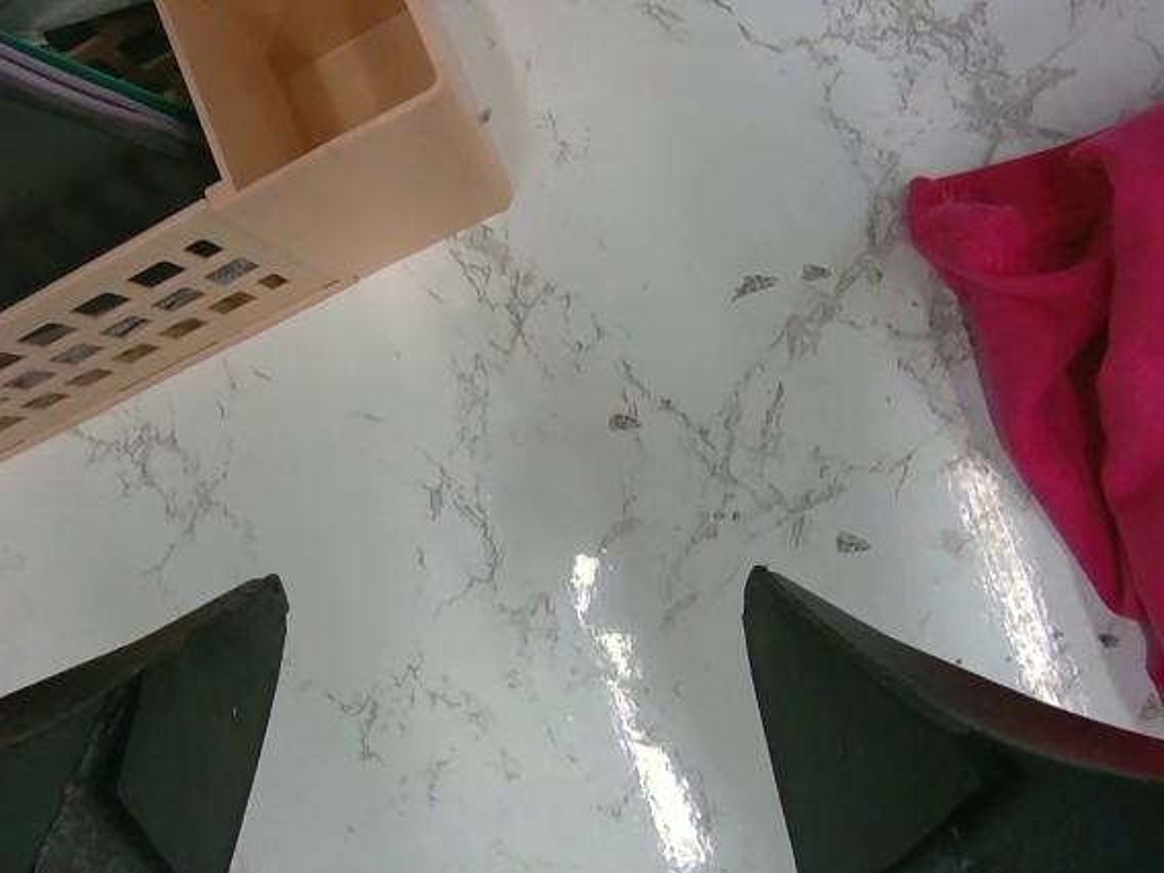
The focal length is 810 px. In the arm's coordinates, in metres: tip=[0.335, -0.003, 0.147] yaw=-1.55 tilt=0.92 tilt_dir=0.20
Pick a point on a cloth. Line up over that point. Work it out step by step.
Cloth: pixel (1048, 240)
Going straight down, the gripper lands at: (602, 553)
Gap right in the image ≈ 0.132 m
Gap up in the image ≈ 0.091 m
Image right, in the arm's axes = (cos(yaw), sin(yaw)) = (cos(-1.55), sin(-1.55)) = (0.021, -1.000)
Image up, in the arm's axes = (-sin(yaw), cos(yaw)) = (1.000, 0.021)
Move = gap right × image right + gap up × image up = 0.132 × (0.021, -1.000) + 0.091 × (1.000, 0.021) = (0.094, -0.130) m
New position = tip + move = (0.335, -0.003) + (0.094, -0.130) = (0.429, -0.133) m
Distance to move = √(0.094² + (-0.130)²) = 0.160 m
Lined up before moving (within 0.02 m)? 0.160 ≥ 0.02, so no
